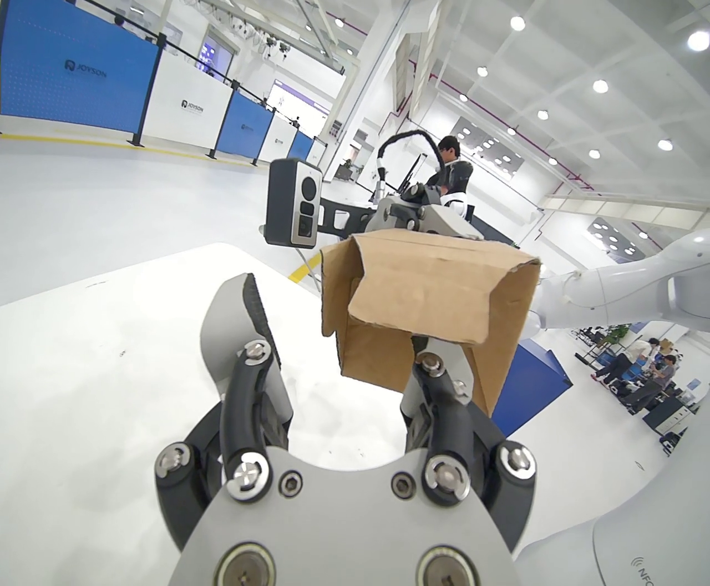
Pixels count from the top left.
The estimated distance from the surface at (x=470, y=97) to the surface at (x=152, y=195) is 24.5 ft.
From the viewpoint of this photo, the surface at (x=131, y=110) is 8.4 ft away.
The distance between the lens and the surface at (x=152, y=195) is 7.2 ft.
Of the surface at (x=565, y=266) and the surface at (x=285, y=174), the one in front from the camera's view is the surface at (x=285, y=174).
